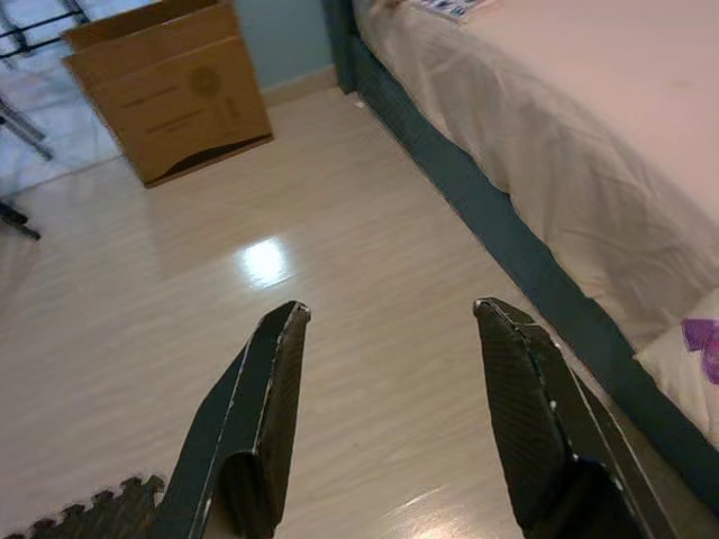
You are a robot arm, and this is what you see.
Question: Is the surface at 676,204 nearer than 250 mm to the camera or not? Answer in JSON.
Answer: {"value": false}

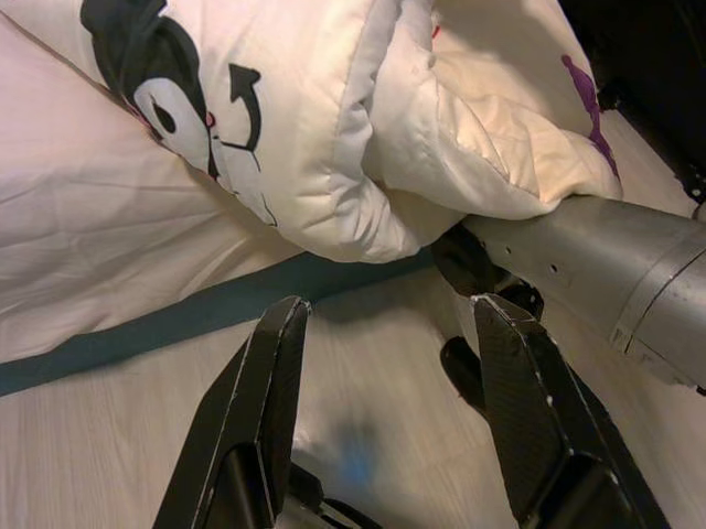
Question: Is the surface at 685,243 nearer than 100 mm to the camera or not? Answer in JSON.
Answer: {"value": false}

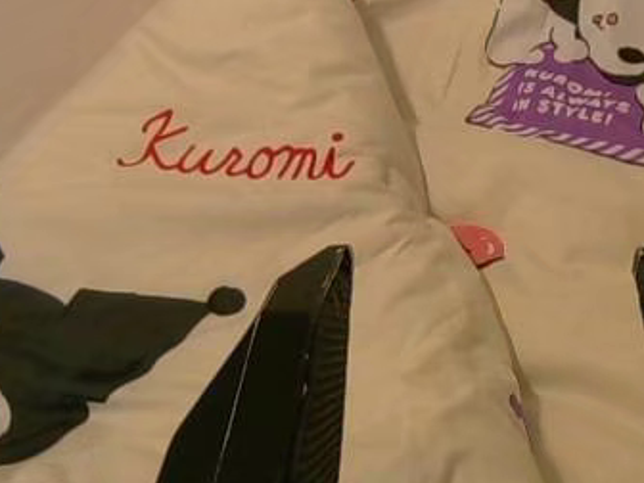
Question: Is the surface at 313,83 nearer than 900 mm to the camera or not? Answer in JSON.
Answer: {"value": true}

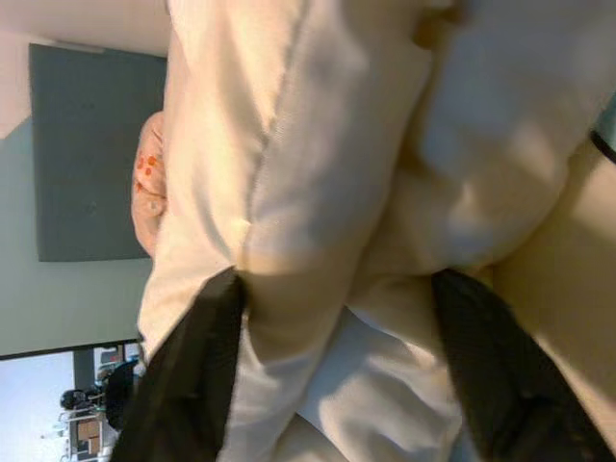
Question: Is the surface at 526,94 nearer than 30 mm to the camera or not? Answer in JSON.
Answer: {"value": false}

